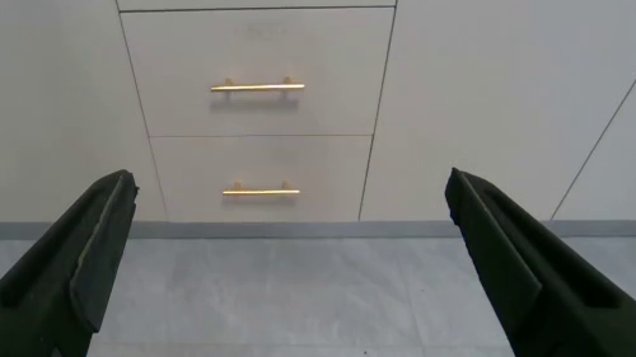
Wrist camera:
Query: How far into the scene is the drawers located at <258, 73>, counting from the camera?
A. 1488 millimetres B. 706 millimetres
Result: B
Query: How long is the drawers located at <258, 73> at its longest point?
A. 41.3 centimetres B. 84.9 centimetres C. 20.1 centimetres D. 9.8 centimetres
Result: A
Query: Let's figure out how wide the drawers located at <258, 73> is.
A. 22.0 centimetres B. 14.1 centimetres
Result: A
